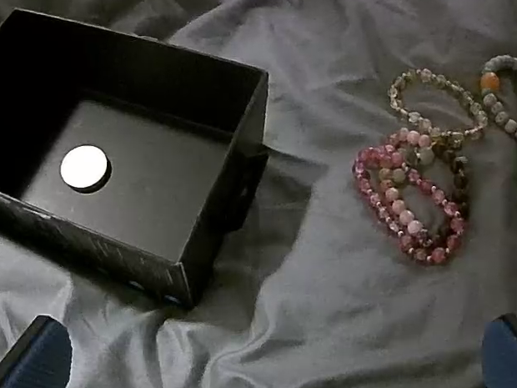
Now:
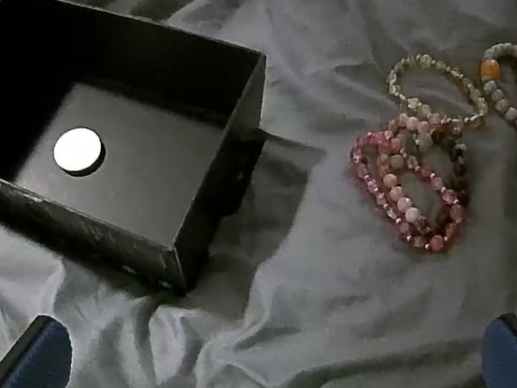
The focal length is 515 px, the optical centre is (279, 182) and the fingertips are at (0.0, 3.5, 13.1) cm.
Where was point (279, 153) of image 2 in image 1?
[283, 168]
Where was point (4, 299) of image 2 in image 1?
[13, 313]
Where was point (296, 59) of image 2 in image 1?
[298, 75]
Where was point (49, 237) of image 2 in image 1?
[57, 253]
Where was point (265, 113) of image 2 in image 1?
[268, 129]
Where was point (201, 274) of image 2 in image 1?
[207, 289]
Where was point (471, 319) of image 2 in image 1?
[473, 329]
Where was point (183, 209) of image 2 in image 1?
[189, 225]
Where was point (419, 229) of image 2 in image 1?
[421, 241]
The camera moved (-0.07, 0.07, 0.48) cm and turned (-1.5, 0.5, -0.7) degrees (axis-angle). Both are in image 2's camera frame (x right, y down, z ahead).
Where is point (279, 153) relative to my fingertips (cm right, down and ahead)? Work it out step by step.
Match in image 1: (283, 168)
Lens distortion: small
Without the rotation = (283, 168) rotated by (1.5, -0.5, 0.7) degrees = (279, 155)
Shift in y = 155 - 153 = 2 px, too small to triangulate
Depth by eye ≈ 30.1 cm
Right of the camera = (x - centre x) · depth / focal length = (279 - 279) · 30.1 / 515 = 0.0 cm
Down from the camera = (y - centre y) · depth / focal length = (153 - 182) · 30.1 / 515 = -1.7 cm
From the fingertips = (right, down, depth) - fingertips = (0.0, -1.7, 30.1) - (0.0, 3.5, 13.1) = (0.0, -5.2, 17.0) cm
Between the fingers? no
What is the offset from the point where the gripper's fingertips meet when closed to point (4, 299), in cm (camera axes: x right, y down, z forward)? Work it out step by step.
Match in image 1: (13, 313)
Lens distortion: too large to triangulate
Depth by eye ≈ 22.9 cm
Right of the camera ≈ -13.9 cm
Down from the camera ≈ 5.9 cm
From the fingertips = (right, down, depth) - fingertips = (-13.9, 5.9, 22.9) - (0.0, 3.5, 13.1) = (-13.9, 2.4, 9.8) cm
Between the fingers? no
